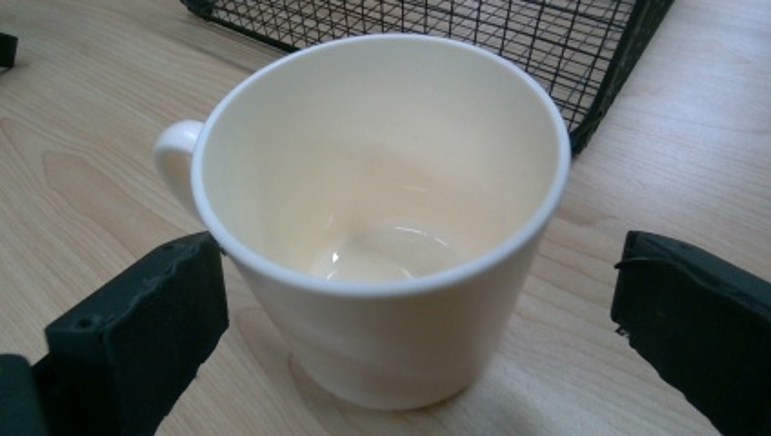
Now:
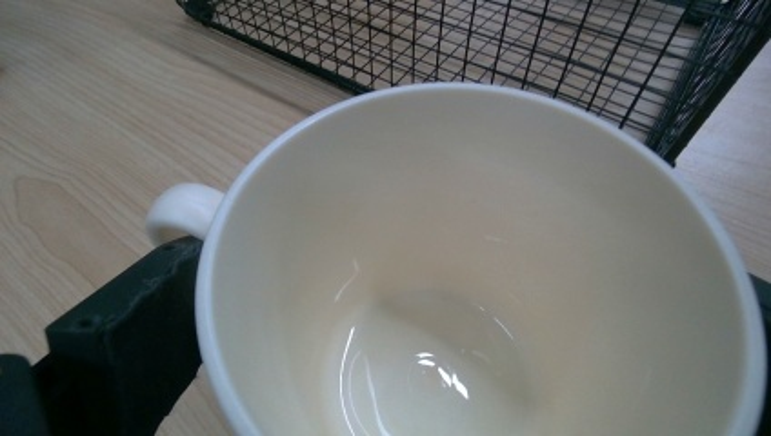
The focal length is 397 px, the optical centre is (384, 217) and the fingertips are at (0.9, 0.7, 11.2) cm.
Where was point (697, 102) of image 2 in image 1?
[620, 62]
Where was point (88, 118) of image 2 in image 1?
[103, 102]
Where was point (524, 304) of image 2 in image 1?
[466, 224]
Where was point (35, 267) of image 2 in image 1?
[63, 222]
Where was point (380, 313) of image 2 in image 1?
[356, 245]
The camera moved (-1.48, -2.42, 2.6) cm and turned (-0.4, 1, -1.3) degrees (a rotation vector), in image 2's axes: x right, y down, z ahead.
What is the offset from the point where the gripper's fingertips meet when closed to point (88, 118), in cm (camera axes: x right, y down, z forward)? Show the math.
Match in image 1: (103, 102)
Lens distortion: small
With the camera's turn undone = (103, 102) rotated by (0.4, -1, 1.3) degrees = (95, 91)
Disparity in y = 91 - 118 = -27 px
Pixels from centre = 91 - 217 = -126 px
Depth = (focal length * move down - pixels from centre * move ahead) / disparity = (397 * (-2.42) - (-126) * 2.6) / (-27) = (-960.74 - (-327.6)) / (-27) = -633.14 / (-27) = 23.4 cm
Right of the camera: about -17.7 cm
Down from the camera: about -5.9 cm
From the fingertips = (right, down, depth) - fingertips = (-17.7, -5.9, 23.4) - (0.9, 0.7, 11.2) = (-18.6, -6.6, 12.2) cm
Between the fingers? no
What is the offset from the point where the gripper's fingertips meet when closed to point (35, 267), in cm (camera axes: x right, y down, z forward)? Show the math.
Match in image 1: (63, 222)
Lens distortion: small
With the camera's turn undone = (63, 222) rotated by (0.4, -1, 1.3) degrees = (51, 212)
Disparity in y = 212 - 267 = -55 px
Pixels from centre = 212 - 217 = -5 px
Depth = (focal length * move down - pixels from centre * move ahead) / disparity = (397 * (-2.42) - (-5) * 2.6) / (-55) = (-960.74 - (-13)) / (-55) = -947.74 / (-55) = 17.2 cm
Right of the camera: about -15.3 cm
Down from the camera: about 2.2 cm
From the fingertips = (right, down, depth) - fingertips = (-15.3, 2.2, 17.2) - (0.9, 0.7, 11.2) = (-16.2, 1.5, 6.0) cm
Between the fingers? no
